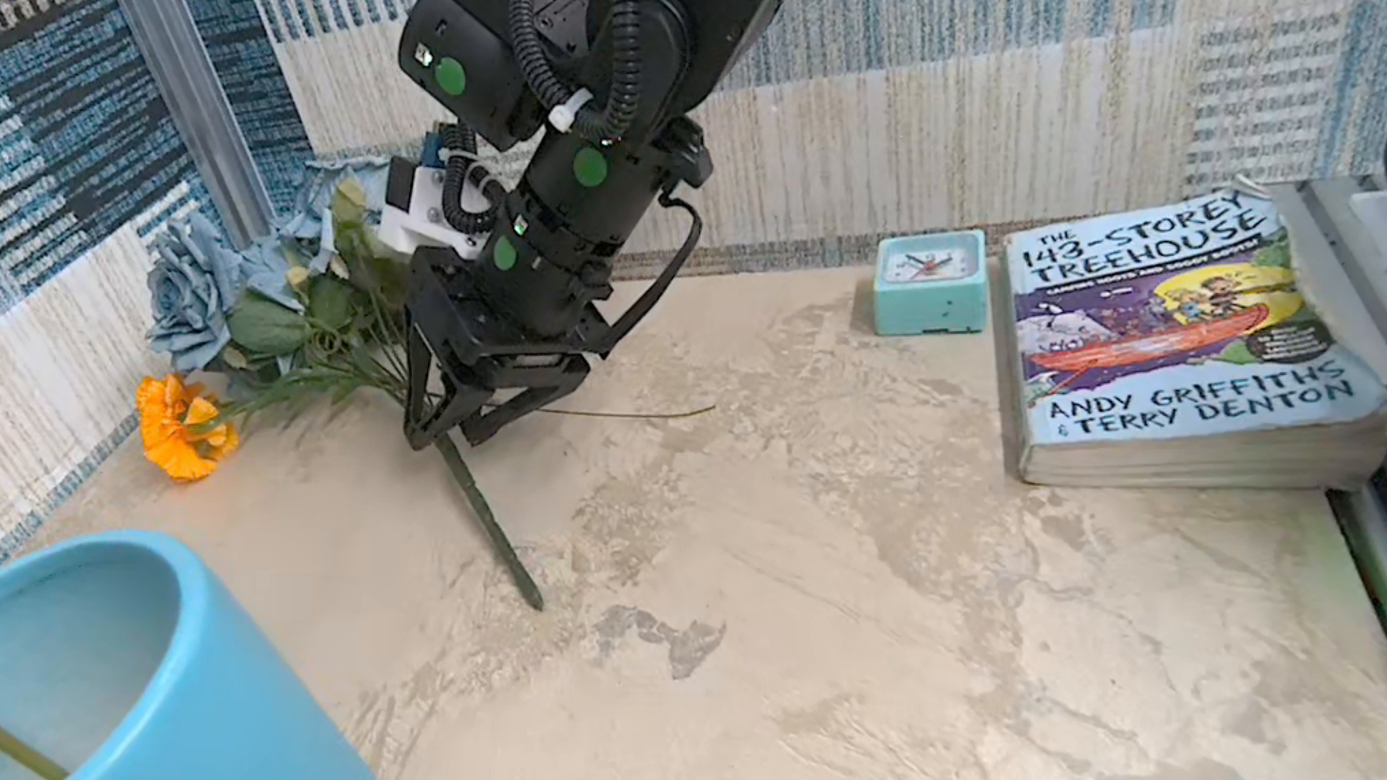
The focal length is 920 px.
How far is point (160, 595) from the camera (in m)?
0.170
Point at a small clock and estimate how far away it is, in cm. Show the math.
Pixel: (929, 282)
Opposite edges: (873, 285), (986, 281)
Span in the image = √((986 - 873)² + (285 - 281)²) = 113 px
Actual span ≈ 6.1 cm
Distance from the camera = focal length · actual span / span in the image = 920 · 6.1 / 113 = 49.7 cm
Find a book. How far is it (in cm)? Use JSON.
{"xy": [1185, 338], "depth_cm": 43.7}
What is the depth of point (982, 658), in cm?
36.3
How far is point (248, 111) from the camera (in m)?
0.771
